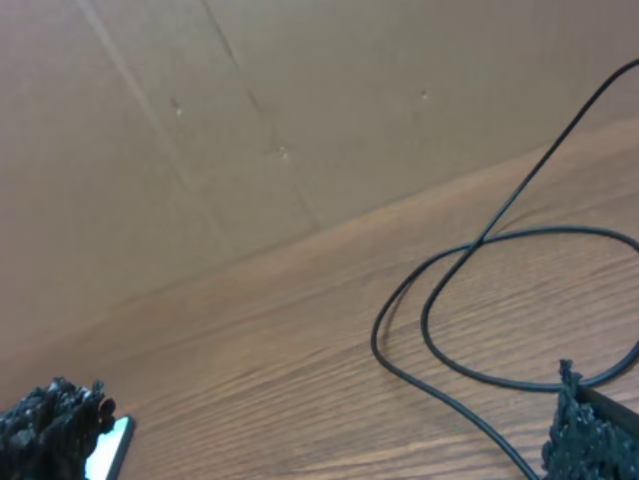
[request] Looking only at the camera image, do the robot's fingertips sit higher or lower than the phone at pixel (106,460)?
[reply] higher
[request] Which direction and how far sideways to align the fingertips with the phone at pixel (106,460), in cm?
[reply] 19.7cm left
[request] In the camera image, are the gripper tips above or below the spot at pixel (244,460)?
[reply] above
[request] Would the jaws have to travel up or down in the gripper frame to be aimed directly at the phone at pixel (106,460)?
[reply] down
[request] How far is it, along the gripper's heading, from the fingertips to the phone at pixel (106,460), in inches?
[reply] 8.7in
